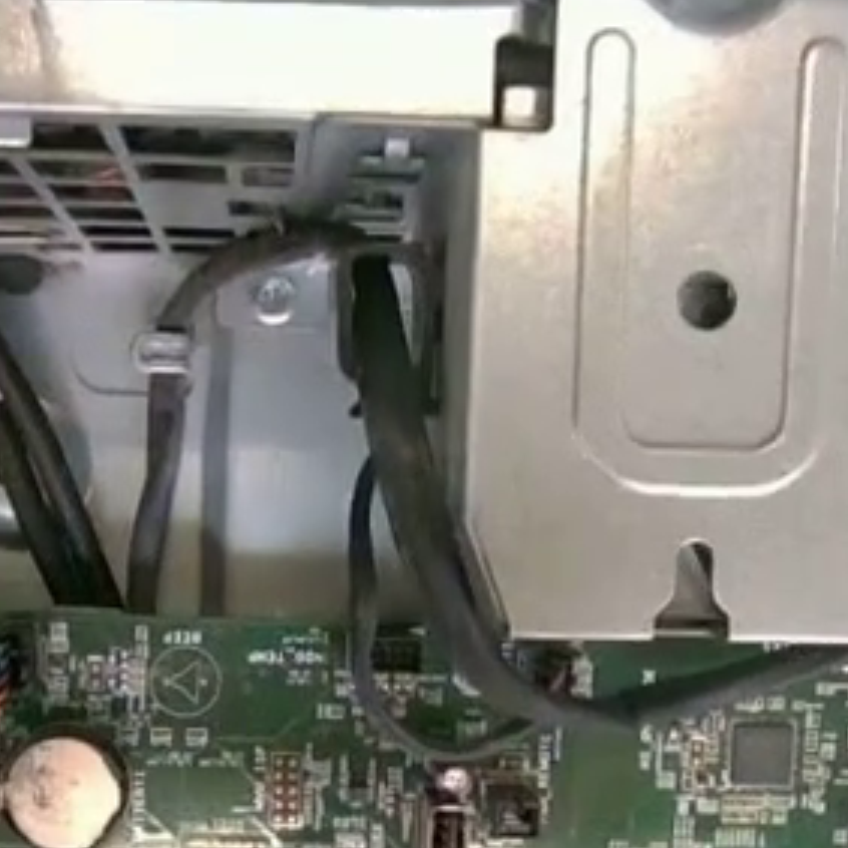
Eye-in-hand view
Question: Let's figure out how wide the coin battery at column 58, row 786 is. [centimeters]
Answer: approximately 2.0 centimeters

